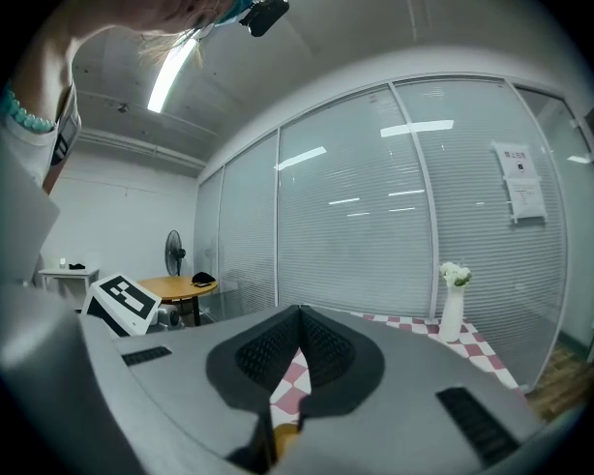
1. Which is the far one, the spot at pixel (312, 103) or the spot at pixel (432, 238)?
the spot at pixel (312, 103)
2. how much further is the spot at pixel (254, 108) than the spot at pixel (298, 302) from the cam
about 22.7 in
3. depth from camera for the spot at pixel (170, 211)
about 88.2 in
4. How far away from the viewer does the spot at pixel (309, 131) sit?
about 42.9 in
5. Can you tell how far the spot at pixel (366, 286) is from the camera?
about 30.9 in
